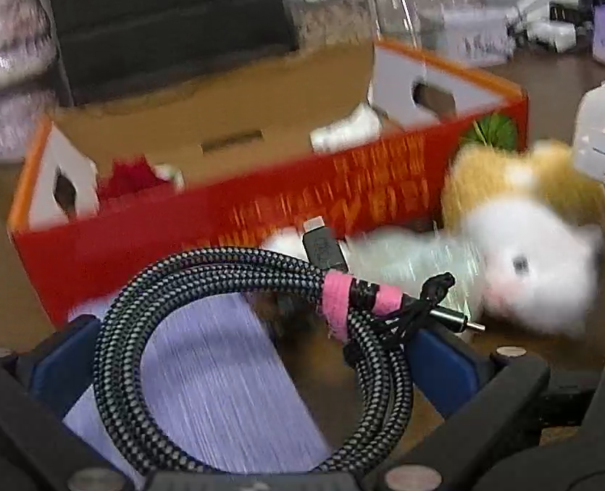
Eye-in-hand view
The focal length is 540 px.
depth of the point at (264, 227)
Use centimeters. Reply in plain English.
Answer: The camera is 30 centimetres from the point at (264, 227).
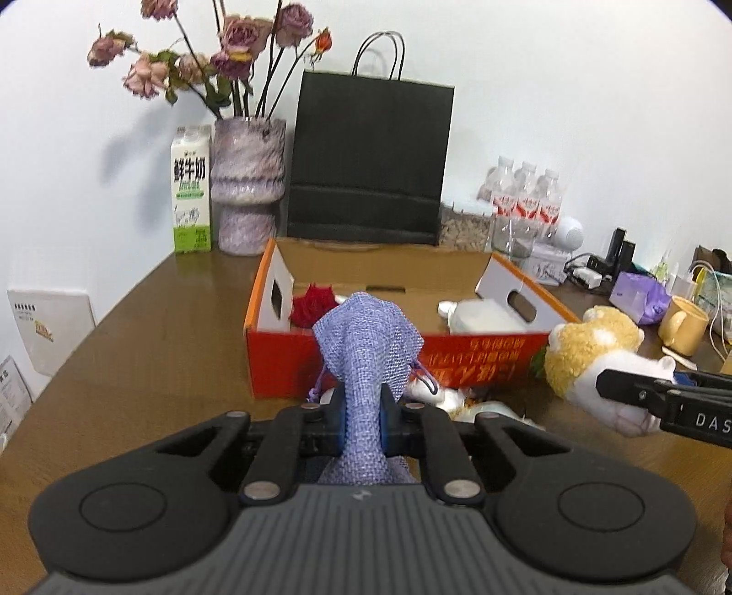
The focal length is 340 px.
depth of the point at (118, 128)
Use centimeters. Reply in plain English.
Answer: The camera is 53 centimetres from the point at (118, 128).
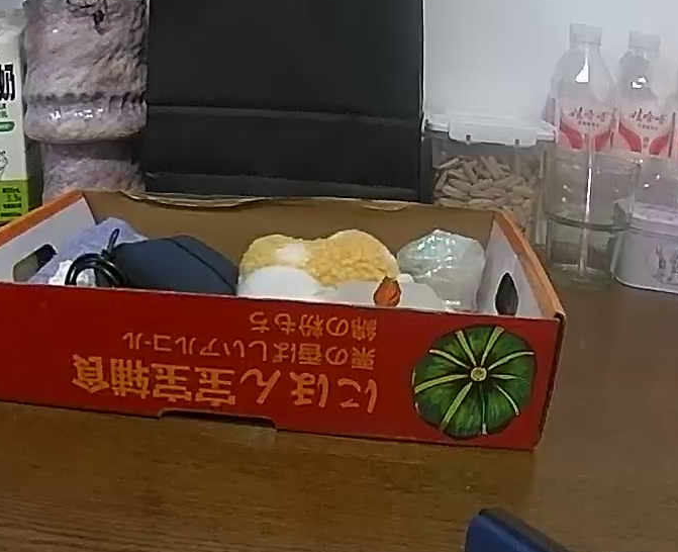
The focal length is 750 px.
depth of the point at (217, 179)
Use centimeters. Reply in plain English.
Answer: The camera is 70 centimetres from the point at (217, 179).
